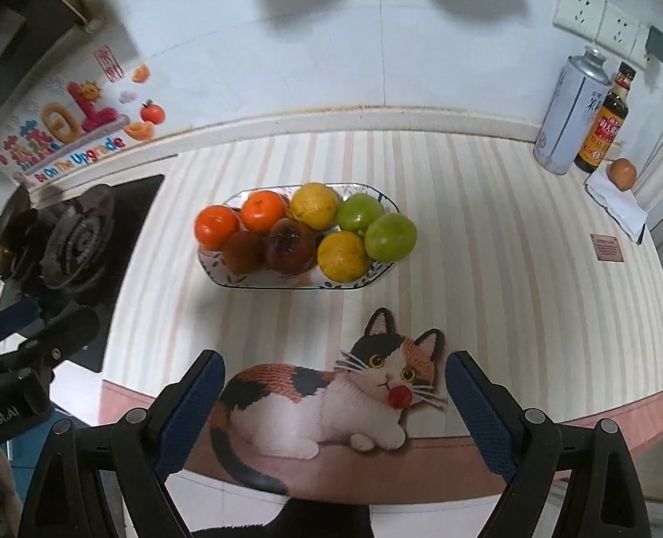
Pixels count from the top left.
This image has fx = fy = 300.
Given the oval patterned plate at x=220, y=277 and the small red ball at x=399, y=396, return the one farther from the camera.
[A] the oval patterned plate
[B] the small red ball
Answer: A
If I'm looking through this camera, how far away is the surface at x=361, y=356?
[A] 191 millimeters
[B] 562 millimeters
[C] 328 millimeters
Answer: C
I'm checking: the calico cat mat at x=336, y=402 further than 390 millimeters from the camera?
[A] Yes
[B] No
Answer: B
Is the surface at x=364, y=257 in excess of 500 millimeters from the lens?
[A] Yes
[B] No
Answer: B
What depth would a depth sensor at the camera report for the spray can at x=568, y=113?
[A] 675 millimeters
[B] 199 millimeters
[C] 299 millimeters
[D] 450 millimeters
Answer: C
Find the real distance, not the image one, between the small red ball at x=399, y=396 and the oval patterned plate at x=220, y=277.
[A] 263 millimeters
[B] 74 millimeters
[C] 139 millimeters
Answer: A
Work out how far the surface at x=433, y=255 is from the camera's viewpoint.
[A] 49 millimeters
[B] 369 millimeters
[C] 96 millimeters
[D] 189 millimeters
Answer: B
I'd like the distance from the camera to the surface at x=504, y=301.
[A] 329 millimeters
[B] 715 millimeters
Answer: A
